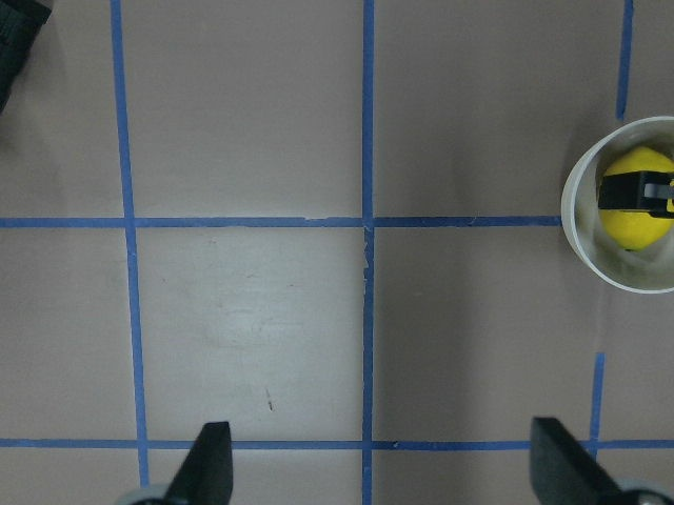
deeper object, the surface at column 130, row 256 vs the surface at column 211, row 431 - the surface at column 130, row 256
the surface at column 310, row 98 range from camera - 47cm
distance camera to the surface at column 607, row 193 - 44cm
the surface at column 647, row 139 / the surface at column 310, row 98 distance - 31cm
depth to the surface at column 610, row 337 - 51cm
the surface at column 381, row 265 camera range - 50cm
the surface at column 381, row 265 ↔ the surface at column 211, row 431 distance - 37cm
lens-to-surface at column 647, row 139 distance - 45cm
